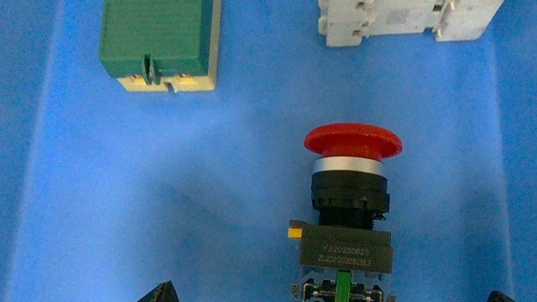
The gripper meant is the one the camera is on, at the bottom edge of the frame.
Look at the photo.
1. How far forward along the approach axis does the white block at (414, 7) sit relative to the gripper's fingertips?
about 0.104 m
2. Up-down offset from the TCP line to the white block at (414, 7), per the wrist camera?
up 0.063 m
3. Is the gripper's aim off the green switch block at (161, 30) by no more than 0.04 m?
no
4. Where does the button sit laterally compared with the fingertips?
right 0.011 m
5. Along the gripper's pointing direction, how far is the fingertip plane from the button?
about 0.032 m
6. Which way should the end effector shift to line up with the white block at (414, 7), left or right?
right
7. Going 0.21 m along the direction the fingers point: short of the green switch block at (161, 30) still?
no
